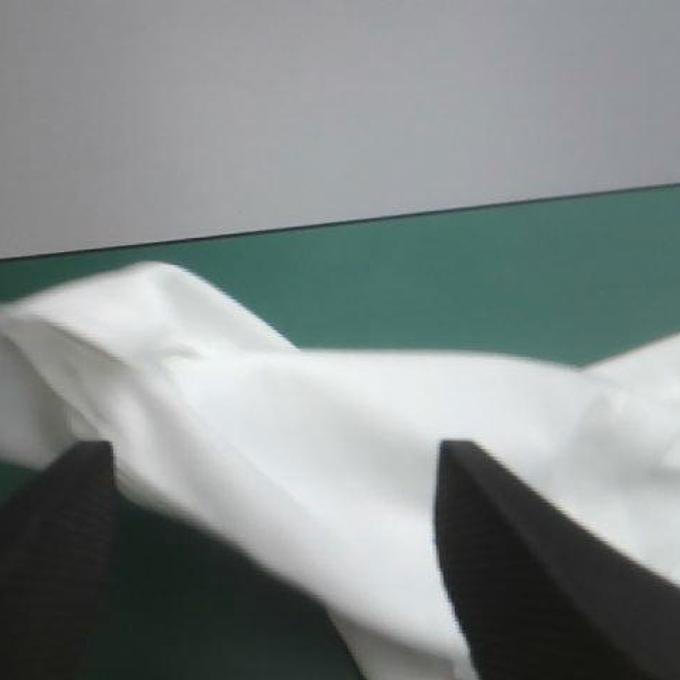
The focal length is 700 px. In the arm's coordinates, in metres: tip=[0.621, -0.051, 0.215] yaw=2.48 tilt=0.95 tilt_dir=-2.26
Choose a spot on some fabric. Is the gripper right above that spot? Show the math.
Fabric: pixel (293, 452)
Going straight down, the gripper lands at: (271, 629)
Error right in the image ≈ 0.010 m
Error up in the image ≈ 0.060 m
Image right, in the arm's axes = (cos(yaw), sin(yaw)) = (cos(2.48), sin(2.48)) = (-0.789, 0.614)
Image up, in the arm's axes = (-sin(yaw), cos(yaw)) = (-0.614, -0.789)
Move = error right * image right + error up * image up = 0.010 * (-0.789, 0.614) + 0.060 * (-0.614, -0.789) = (-0.045, -0.041) m
Target = tip + move = (0.621, -0.051) + (-0.045, -0.041) = (0.576, -0.092) m
Distance to move = sqrt((-0.045)^2 + (-0.041)^2) = 0.061 m
Lined up (within 0.02 m)? 0.061 >= 0.02, so no
